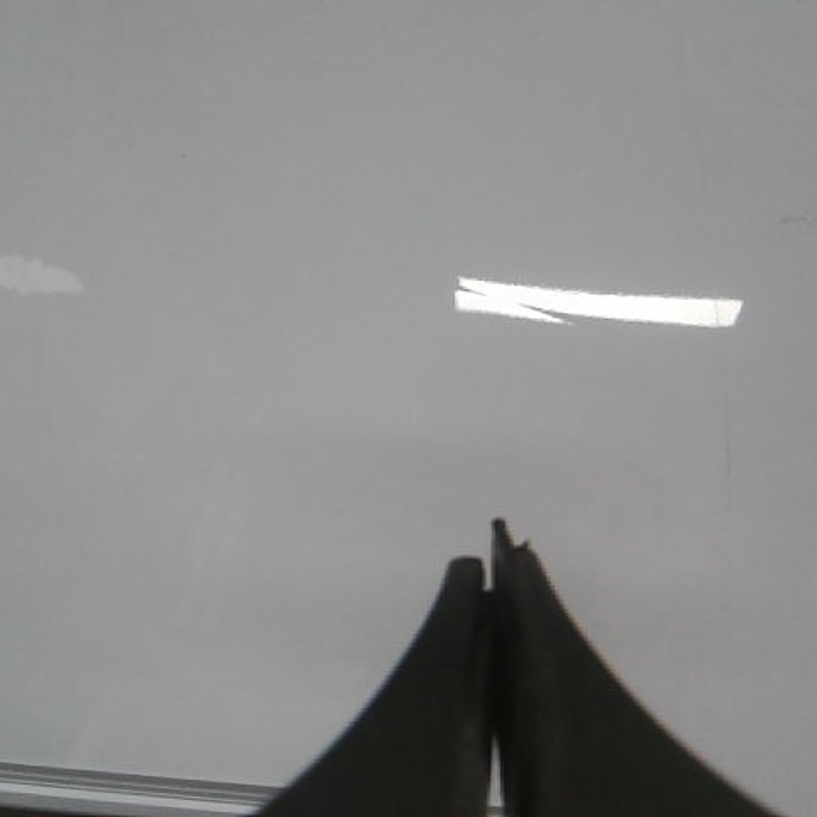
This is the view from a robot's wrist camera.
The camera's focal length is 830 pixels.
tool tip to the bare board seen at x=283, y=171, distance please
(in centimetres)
It measures 25.8cm.
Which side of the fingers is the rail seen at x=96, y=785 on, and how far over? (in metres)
Maybe 0.156m left.
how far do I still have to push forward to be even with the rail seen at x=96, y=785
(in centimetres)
16.1cm forward.
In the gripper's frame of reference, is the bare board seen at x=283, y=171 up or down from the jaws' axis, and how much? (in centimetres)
Shift 3.6cm up.
